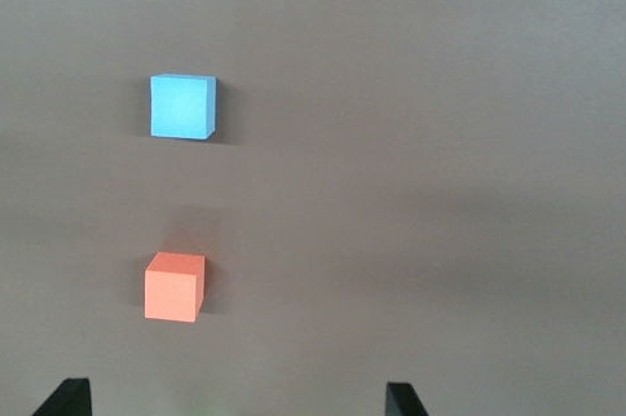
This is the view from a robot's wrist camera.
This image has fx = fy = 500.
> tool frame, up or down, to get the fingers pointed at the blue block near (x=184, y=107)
up
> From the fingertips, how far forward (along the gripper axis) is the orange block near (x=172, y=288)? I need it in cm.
42.0 cm
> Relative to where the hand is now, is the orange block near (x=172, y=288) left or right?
left
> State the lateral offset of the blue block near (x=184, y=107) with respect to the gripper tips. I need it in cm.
8.1 cm to the left
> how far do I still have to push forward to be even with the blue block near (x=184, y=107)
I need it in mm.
376 mm
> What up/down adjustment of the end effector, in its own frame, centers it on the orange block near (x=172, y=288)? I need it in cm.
8.0 cm down
